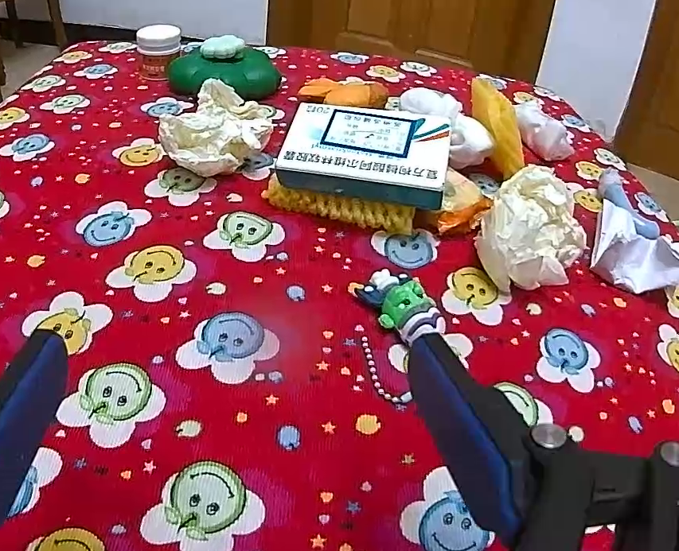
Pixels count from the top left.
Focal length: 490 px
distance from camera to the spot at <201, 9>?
1607 mm

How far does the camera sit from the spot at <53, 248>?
219 mm

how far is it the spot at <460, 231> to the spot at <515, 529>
221 mm

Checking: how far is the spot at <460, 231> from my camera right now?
275 mm

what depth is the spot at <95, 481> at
145 mm

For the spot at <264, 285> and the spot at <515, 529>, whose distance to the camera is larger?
the spot at <264, 285>

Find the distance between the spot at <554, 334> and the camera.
231 mm

